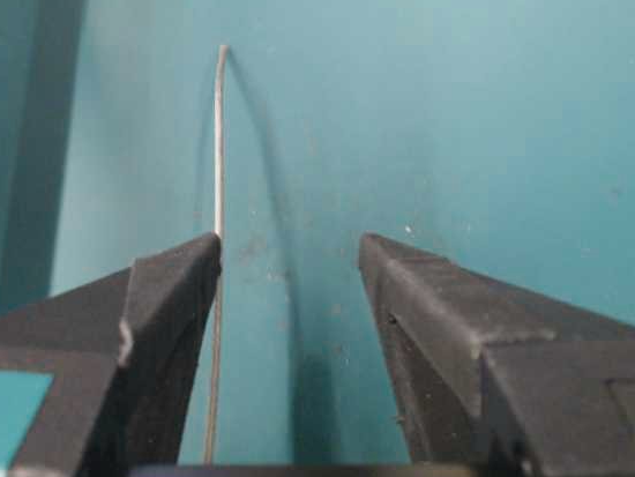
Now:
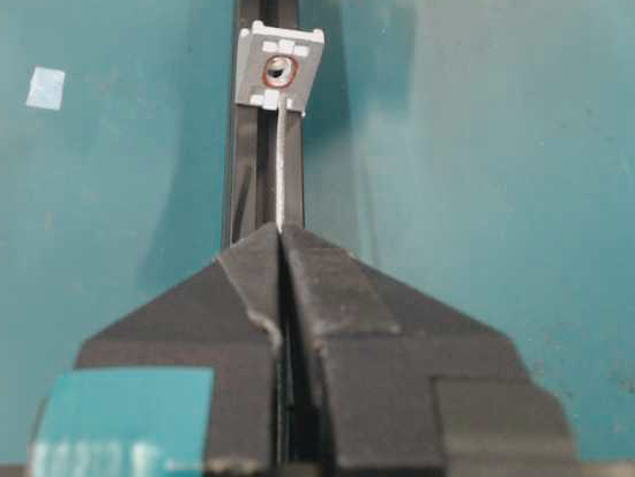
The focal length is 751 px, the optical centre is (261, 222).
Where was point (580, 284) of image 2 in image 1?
[336, 138]
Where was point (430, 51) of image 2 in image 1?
out of view
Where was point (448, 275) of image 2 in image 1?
[170, 139]
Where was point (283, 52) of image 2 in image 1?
out of view
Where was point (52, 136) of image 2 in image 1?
out of view
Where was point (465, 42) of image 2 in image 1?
out of view
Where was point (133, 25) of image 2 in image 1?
out of view
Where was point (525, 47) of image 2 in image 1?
out of view
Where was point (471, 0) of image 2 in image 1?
out of view
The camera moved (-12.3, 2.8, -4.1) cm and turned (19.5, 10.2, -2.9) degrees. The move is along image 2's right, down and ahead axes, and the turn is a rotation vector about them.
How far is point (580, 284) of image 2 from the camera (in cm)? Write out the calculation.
In image 1: (336, 138)
Lens distortion: small
With the camera's turn undone = (336, 138) rotated by (-19.5, -10.2, 2.9) degrees = (198, 398)
Parallax in x = 198 - 580 = -382 px
Pixels from centre = 198 - 261 = -63 px
Depth = (focal length * move right - pixels from centre * move ahead) / parallax = (751 * (-12.3) - (-63) * (-4.1)) / (-382) = (-9237.3 - 258.3) / (-382) = -9495.6 / (-382) = 24.9 cm
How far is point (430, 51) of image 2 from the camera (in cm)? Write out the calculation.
In image 1: out of view, so can't triangulate
Depth ≈ 30.3 cm
